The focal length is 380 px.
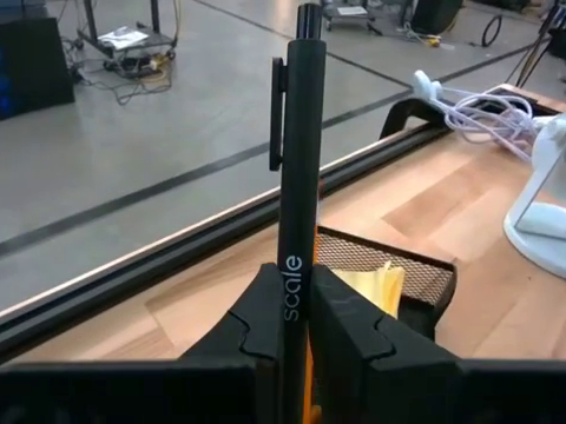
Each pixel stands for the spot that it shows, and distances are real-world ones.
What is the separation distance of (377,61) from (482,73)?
0.75 m

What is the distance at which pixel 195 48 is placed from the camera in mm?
2741

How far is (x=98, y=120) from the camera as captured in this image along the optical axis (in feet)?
6.42

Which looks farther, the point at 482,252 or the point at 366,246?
the point at 482,252

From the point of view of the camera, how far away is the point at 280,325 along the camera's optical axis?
0.07 metres

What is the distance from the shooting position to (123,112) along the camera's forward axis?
202.9 centimetres

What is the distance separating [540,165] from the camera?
0.33 meters

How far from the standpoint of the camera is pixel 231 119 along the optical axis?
2048mm

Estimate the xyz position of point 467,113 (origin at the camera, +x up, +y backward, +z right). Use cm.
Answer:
(12.3, -49.2, 23.0)

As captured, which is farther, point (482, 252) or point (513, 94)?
point (513, 94)

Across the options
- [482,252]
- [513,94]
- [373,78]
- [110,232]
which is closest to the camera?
[482,252]

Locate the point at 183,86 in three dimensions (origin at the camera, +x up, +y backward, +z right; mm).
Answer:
(763, -2292, -609)

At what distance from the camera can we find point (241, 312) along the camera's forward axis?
0.246ft

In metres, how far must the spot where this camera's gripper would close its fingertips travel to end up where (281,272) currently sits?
0.01

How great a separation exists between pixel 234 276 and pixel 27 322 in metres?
0.14

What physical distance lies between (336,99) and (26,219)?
1733 mm

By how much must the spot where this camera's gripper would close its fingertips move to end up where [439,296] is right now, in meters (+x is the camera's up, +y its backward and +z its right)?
(-0.040, -0.166, 0.106)

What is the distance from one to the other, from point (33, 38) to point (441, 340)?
7.230 feet

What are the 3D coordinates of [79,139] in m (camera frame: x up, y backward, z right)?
(0.357, -1.816, -1.002)

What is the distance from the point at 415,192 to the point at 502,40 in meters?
3.89

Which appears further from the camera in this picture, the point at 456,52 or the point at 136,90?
the point at 456,52

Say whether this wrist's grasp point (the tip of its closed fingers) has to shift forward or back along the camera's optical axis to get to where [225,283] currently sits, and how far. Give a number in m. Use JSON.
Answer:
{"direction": "forward", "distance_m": 0.188}

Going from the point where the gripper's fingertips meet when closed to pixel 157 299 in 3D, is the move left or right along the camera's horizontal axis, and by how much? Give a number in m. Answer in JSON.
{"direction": "left", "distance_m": 0.097}

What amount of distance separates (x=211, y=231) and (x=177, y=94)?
2099 millimetres

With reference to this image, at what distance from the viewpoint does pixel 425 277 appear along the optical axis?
275mm

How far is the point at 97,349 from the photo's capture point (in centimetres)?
24.2

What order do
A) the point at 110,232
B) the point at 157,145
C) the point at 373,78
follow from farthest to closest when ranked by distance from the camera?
the point at 373,78 > the point at 157,145 > the point at 110,232
